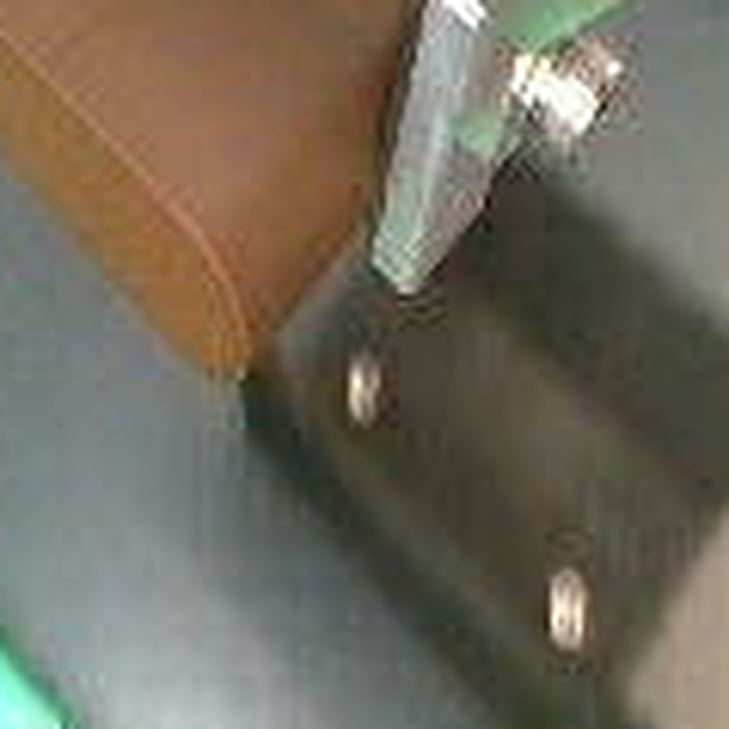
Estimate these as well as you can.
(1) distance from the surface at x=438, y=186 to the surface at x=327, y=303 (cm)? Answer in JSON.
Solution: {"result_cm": 20.9}
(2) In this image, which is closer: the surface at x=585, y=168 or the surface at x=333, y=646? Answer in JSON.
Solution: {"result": "surface at x=333, y=646"}
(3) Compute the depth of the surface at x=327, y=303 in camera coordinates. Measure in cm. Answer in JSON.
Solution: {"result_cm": 33.3}
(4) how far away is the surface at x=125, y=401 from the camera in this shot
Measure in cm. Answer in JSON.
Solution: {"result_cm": 31.7}
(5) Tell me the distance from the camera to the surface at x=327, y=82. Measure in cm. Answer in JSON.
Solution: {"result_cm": 12.6}
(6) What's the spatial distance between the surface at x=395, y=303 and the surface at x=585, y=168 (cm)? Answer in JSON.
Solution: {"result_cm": 8.2}
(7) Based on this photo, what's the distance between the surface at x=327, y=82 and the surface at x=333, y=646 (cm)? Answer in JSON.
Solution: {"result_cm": 19.6}
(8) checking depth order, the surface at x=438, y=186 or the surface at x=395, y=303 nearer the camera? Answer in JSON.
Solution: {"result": "surface at x=438, y=186"}
